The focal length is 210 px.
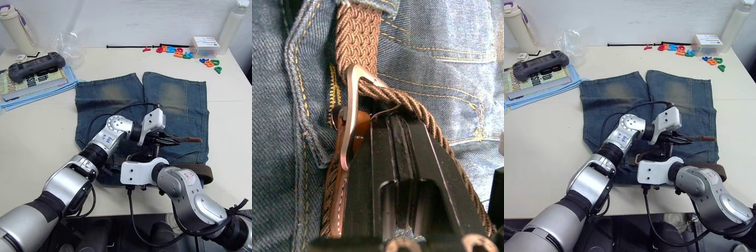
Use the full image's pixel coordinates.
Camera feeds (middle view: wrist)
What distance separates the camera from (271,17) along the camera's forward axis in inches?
3.28

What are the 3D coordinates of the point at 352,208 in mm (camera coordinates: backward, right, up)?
(-55, -7, -22)

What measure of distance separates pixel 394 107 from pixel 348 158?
0.029 metres

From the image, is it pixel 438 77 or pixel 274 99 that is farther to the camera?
pixel 438 77

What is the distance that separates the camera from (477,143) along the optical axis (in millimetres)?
175

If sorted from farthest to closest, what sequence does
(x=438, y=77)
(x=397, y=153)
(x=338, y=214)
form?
(x=438, y=77) → (x=338, y=214) → (x=397, y=153)

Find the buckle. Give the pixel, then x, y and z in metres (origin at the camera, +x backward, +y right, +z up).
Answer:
[355, 95], at (-0.086, -0.010, 0.013)

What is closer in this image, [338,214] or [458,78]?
[338,214]

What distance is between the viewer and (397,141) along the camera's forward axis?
0.235 feet

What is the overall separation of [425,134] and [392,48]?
0.253ft

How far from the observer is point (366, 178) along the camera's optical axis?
0.060 metres

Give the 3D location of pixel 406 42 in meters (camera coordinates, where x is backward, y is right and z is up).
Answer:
(-0.138, 0.019, 0.056)

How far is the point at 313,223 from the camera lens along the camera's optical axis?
8.9 centimetres

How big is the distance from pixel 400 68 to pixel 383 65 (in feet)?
0.043

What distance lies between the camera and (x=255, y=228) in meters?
0.078

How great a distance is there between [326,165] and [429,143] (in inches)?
1.87

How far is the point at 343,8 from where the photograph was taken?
94 mm

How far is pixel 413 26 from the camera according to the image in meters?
0.140
